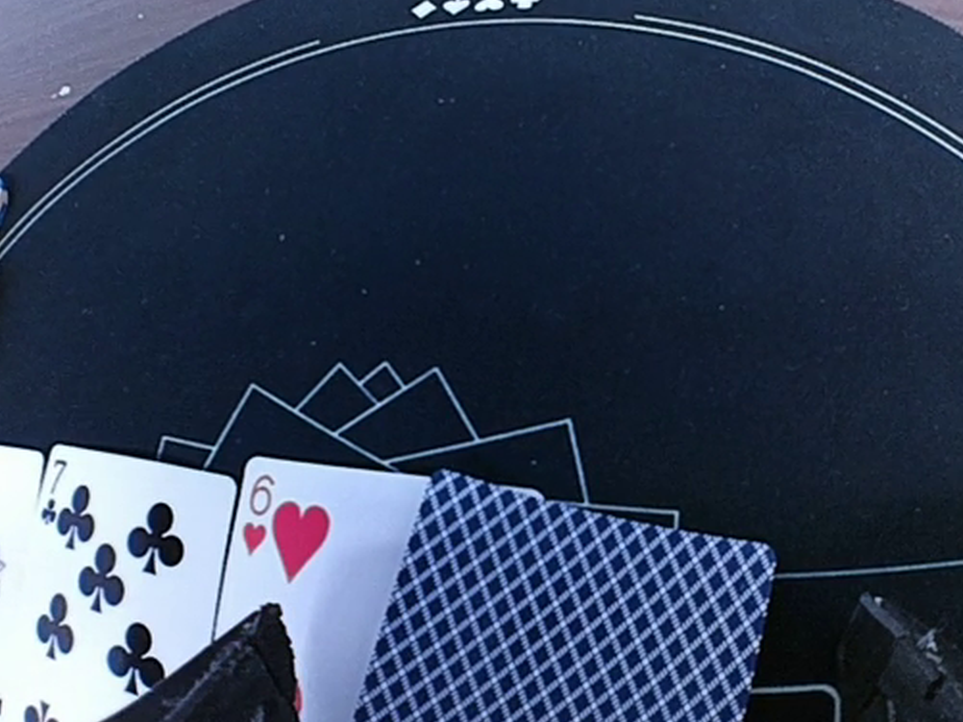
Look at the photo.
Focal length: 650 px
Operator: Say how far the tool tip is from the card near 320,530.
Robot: 53 mm
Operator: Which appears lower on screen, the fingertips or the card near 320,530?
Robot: the fingertips
